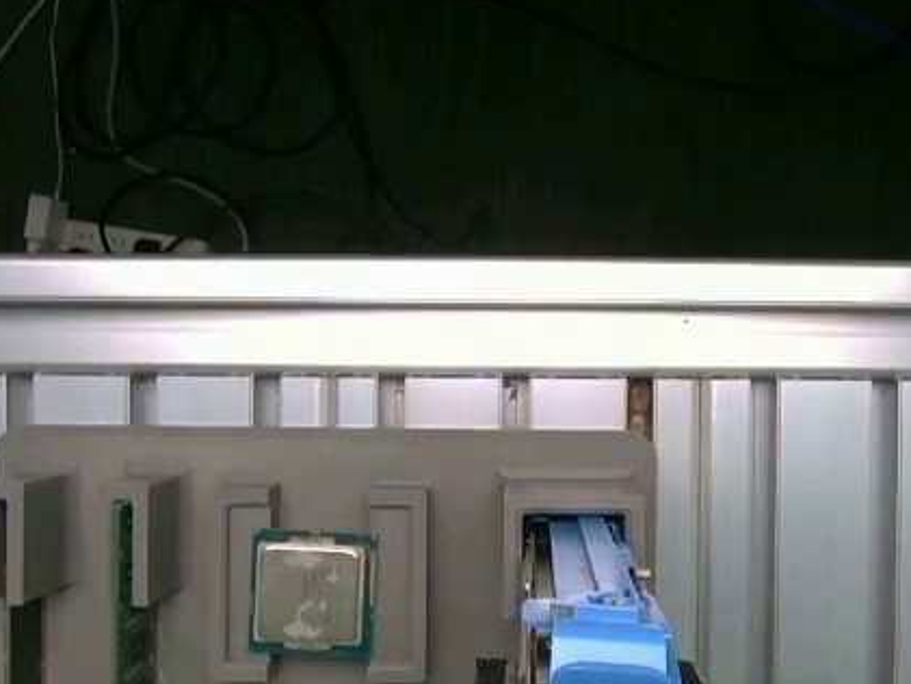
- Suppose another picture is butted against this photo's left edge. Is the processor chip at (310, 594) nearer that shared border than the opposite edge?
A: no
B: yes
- B: yes
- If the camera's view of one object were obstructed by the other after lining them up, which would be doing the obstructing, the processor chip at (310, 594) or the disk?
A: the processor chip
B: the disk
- B: the disk
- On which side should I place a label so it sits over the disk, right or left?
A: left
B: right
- B: right
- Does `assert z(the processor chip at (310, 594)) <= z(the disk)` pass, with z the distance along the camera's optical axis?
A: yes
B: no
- B: no
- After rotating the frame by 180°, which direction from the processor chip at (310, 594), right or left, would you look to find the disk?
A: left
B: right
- A: left
